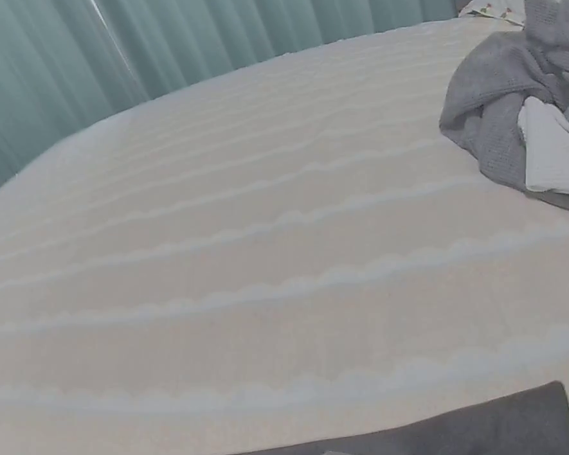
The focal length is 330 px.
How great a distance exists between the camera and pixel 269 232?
280 millimetres

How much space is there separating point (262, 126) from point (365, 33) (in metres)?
1.049

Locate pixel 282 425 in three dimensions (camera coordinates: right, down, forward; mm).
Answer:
(4, 93, 146)

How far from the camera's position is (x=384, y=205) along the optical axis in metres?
0.276

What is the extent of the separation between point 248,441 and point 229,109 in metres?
0.603

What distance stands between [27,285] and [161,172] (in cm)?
24.1

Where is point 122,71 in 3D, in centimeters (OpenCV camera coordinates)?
(-65.2, -72.0, 132.0)

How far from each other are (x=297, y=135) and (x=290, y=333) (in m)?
0.301

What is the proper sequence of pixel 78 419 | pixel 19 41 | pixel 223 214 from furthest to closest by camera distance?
pixel 19 41 → pixel 223 214 → pixel 78 419

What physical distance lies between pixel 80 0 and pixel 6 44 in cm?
46.2

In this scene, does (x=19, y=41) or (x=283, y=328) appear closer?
(x=283, y=328)

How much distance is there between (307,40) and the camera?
1290 mm

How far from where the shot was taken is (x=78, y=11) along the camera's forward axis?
1.148 m

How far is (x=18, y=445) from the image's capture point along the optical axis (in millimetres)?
136

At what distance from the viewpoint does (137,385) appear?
173 millimetres

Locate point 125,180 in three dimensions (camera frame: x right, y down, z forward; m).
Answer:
(-0.237, -0.080, 0.476)

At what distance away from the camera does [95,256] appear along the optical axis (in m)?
0.310

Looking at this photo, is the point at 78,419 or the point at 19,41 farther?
the point at 19,41

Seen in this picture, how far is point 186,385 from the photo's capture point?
17.1 cm

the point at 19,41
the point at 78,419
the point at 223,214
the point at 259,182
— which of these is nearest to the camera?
the point at 78,419

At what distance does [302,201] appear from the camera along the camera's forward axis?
306mm

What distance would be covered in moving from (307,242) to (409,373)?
0.123 metres

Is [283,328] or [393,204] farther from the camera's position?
[393,204]
